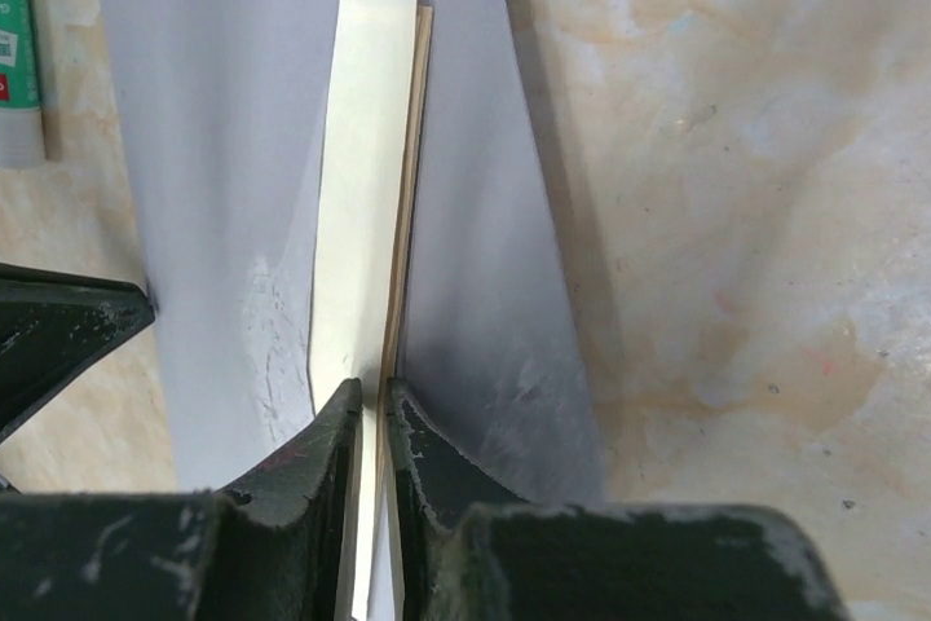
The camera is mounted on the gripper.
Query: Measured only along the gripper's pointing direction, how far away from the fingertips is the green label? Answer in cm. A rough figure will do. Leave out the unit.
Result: 11
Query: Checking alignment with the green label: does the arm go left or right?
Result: left
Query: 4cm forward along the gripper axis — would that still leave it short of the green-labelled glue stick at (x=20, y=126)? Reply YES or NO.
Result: YES
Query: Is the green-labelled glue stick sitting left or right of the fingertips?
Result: left
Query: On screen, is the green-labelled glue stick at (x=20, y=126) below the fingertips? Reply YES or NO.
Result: NO
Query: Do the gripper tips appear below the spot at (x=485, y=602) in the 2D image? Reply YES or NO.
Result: NO
